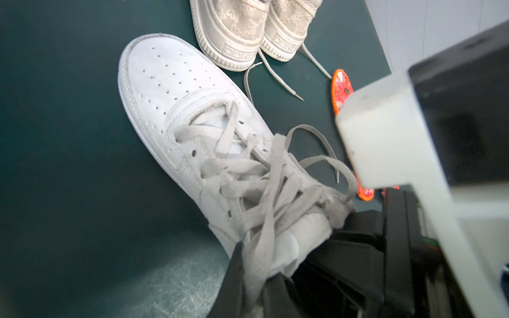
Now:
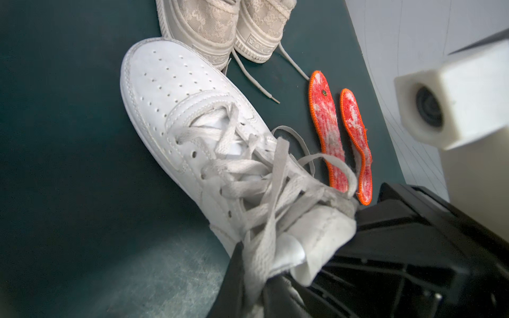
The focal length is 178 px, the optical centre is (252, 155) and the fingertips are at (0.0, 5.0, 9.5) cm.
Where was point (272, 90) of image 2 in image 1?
[296, 88]
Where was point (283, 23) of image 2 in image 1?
[309, 21]
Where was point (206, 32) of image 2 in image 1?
[238, 30]
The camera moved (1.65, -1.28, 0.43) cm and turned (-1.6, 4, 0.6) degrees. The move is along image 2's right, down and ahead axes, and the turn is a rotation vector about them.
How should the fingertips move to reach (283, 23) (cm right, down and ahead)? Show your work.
In image 1: (309, 21)
Lens distortion: small
Without the rotation = (309, 21) rotated by (1.6, -4, -0.6) degrees = (295, 15)
Disparity in x = 295 - 283 = 12 px
Pixels from centre = 295 - 252 = 43 px
Depth = (focal length * move right - pixels from centre * move ahead) / disparity = (178 * 1.65 - 43 * 0.43) / 12 = (293.7 - 18.49) / 12 = 275.21 / 12 = 22.9 cm
Right of the camera: about 4.0 cm
Down from the camera: about -15.9 cm
From the fingertips = (right, down, depth) - fingertips = (4.0, -15.9, 22.9) - (0.0, 5.0, 9.5) = (4.0, -20.9, 13.4) cm
Would closing now pinch that exact spot? no
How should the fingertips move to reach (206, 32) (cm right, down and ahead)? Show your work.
In image 1: (238, 30)
Lens distortion: small
Without the rotation = (238, 30) rotated by (1.6, -4, -0.6) degrees = (224, 22)
Disparity in x = 224 - 206 = 18 px
Pixels from centre = 224 - 252 = -28 px
Depth = (focal length * move right - pixels from centre * move ahead) / disparity = (178 * 1.65 - (-28) * 0.43) / 18 = (293.7 - (-12.04)) / 18 = 305.74 / 18 = 17.0 cm
Right of the camera: about -4.5 cm
Down from the camera: about -11.0 cm
From the fingertips = (right, down, depth) - fingertips = (-4.5, -11.0, 17.0) - (0.0, 5.0, 9.5) = (-4.5, -16.0, 7.5) cm
Would closing now pinch that exact spot? no
